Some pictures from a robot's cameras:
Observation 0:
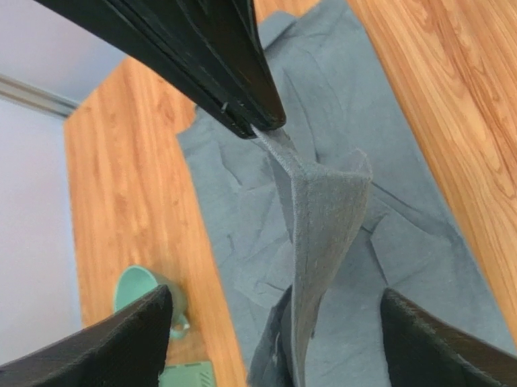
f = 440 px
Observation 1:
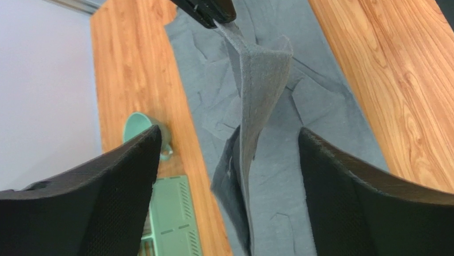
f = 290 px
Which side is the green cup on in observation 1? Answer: left
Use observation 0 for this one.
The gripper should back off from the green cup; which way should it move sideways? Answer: right
